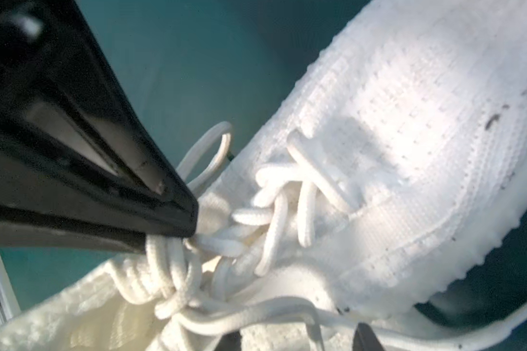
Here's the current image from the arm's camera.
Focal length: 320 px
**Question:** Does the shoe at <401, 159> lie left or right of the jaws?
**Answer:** right

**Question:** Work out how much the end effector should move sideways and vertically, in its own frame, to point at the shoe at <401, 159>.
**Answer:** 3.9 centimetres to the right and 3.8 centimetres up

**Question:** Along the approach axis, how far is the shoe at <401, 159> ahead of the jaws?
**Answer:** around 3.7 centimetres

